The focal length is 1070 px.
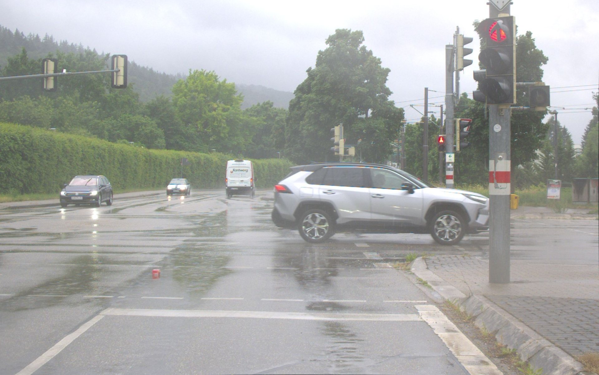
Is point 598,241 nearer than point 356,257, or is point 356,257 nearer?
point 598,241

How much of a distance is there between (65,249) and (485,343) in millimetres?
12539

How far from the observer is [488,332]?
10182 millimetres

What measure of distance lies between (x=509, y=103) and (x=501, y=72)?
1.54 meters

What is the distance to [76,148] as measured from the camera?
6794 centimetres

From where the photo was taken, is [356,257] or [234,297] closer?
[234,297]

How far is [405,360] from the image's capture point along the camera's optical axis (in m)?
8.73

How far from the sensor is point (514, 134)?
170 ft

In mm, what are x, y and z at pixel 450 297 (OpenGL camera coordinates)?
(1837, -1355, -12885)

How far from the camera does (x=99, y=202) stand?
163 feet

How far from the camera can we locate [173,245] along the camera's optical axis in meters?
21.8

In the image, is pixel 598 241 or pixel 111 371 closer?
pixel 598 241

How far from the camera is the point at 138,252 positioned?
1983cm

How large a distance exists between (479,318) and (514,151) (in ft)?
138

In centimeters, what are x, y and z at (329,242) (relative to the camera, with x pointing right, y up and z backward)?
(65, -121, -2193)

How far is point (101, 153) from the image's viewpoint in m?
77.1

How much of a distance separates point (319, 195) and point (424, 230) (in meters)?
2.26

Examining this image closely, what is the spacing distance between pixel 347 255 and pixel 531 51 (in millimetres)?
30885

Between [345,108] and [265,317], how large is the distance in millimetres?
48296

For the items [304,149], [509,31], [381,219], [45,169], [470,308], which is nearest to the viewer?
[470,308]

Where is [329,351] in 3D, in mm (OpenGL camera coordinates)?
(272, -1410, -9053)

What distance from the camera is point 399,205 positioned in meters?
21.8

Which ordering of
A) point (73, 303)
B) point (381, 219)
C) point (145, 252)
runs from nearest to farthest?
point (73, 303), point (145, 252), point (381, 219)
